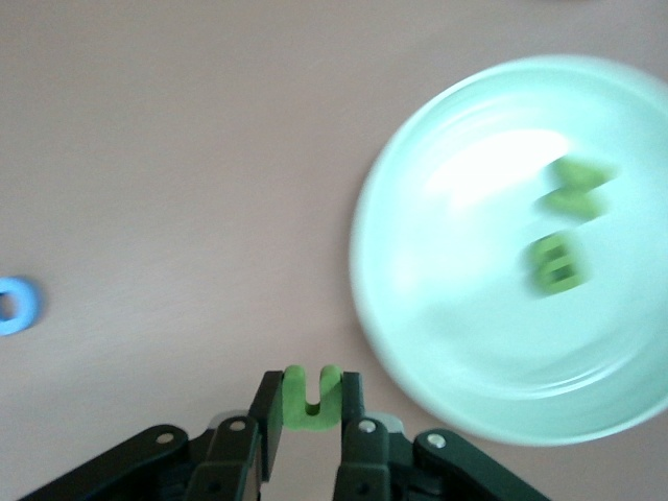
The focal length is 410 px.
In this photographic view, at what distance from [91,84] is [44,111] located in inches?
1.24

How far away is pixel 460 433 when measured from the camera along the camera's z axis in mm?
232

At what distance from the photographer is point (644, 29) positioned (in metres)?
0.224

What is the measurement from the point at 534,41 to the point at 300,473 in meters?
0.281

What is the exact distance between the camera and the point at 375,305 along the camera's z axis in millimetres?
220

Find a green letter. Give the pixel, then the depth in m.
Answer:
[295,403], 0.145 m

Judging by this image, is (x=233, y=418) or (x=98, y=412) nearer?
(x=233, y=418)

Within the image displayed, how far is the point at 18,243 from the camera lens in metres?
0.233

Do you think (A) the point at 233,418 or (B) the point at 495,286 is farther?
(B) the point at 495,286

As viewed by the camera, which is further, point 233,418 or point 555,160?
point 555,160

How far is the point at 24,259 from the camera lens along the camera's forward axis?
23.3cm

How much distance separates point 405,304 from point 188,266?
125 millimetres

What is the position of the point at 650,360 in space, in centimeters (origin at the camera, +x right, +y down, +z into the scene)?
(17.1, 5.8, 21.8)

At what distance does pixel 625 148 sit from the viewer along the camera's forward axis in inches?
8.62

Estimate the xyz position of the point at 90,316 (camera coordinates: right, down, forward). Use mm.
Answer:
(-143, 36, 233)

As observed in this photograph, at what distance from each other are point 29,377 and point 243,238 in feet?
0.493

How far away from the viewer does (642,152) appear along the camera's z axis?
0.218 m

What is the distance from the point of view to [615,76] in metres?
0.211
